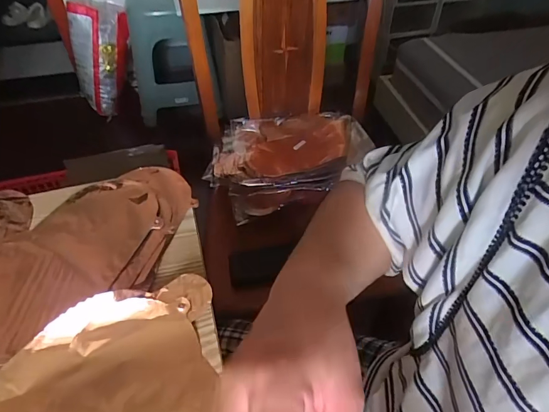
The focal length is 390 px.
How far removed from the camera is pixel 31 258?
41.0 cm

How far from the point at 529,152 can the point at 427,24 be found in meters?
2.578

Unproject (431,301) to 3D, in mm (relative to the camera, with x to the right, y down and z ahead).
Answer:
(128, 78, 323)

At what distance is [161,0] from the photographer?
182.2 cm

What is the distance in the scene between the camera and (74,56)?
211.2cm

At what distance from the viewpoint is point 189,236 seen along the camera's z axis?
428 mm

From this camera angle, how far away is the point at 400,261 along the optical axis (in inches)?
13.77

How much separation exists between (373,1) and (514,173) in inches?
32.33

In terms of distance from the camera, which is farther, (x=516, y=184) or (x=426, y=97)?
(x=426, y=97)

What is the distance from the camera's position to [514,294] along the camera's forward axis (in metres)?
0.241

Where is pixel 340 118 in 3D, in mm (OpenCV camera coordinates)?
(162, -217, 974)

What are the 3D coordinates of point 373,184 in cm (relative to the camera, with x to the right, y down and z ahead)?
(8.5, -1.9, 34.3)

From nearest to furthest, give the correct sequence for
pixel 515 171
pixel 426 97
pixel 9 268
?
pixel 515 171, pixel 9 268, pixel 426 97

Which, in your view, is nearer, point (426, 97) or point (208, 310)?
point (208, 310)

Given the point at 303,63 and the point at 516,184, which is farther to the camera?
the point at 303,63

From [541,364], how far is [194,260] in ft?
0.983

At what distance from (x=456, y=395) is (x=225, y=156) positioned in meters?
0.709

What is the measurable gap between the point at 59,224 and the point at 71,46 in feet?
6.425

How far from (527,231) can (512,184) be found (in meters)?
0.029

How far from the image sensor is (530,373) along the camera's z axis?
223 mm

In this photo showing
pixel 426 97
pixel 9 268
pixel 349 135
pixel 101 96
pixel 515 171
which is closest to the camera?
pixel 515 171

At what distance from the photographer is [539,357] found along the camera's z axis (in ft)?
0.720

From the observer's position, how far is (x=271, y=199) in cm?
84.1
